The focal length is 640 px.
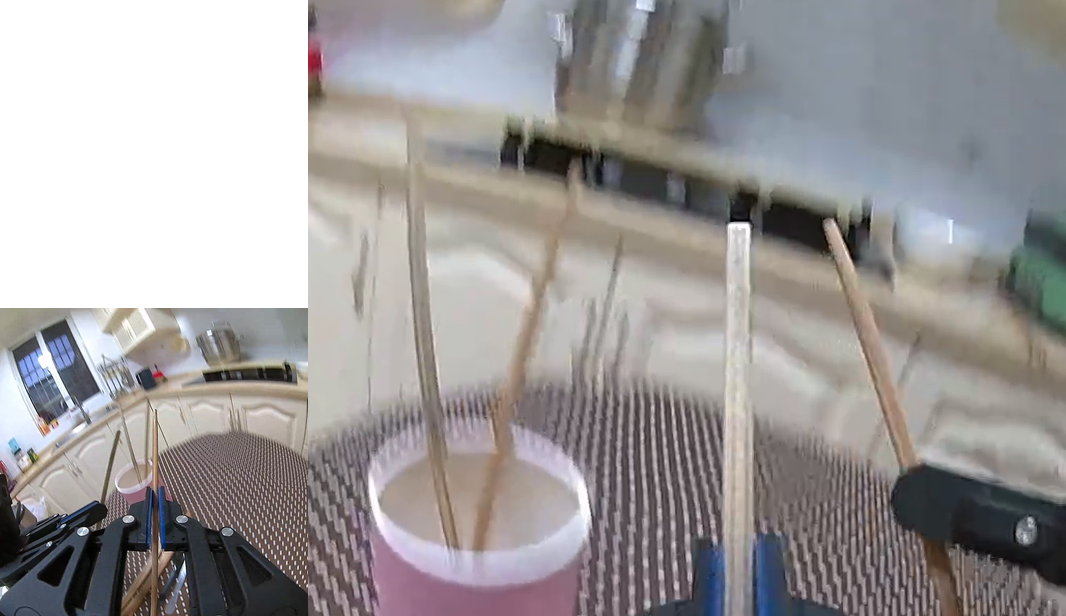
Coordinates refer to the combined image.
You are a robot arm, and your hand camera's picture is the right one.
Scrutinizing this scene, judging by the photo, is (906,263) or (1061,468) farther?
(906,263)

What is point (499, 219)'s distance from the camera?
2.772 feet

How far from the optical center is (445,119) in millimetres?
1244

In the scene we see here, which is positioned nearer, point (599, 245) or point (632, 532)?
point (632, 532)

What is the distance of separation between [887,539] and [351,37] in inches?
66.63

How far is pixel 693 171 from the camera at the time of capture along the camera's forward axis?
927 mm

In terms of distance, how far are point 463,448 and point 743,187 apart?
0.89m

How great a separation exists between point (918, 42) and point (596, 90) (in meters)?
0.65

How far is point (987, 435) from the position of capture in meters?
0.77

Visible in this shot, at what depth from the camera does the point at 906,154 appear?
121.7cm

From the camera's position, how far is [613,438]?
1.498 ft

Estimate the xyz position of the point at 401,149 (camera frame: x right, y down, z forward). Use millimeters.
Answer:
(-442, -256, 905)

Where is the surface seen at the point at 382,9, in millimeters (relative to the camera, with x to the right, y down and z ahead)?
(-780, -788, 1377)

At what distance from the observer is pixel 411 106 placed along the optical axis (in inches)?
54.28

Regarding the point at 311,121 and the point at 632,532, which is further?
the point at 311,121

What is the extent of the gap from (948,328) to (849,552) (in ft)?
1.44

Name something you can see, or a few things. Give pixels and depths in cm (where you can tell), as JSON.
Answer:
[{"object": "slanted chopstick", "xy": [866, 337]}, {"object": "pale chopstick", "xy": [736, 368], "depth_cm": 13.8}, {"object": "pink cup", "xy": [477, 597], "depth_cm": 17.2}]

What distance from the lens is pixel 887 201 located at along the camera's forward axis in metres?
1.25
